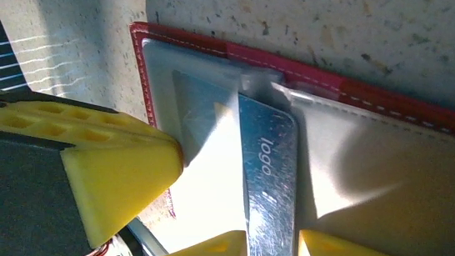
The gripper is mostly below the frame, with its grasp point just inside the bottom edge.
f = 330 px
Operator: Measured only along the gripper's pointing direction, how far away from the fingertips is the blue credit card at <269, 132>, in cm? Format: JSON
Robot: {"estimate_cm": 0.8}
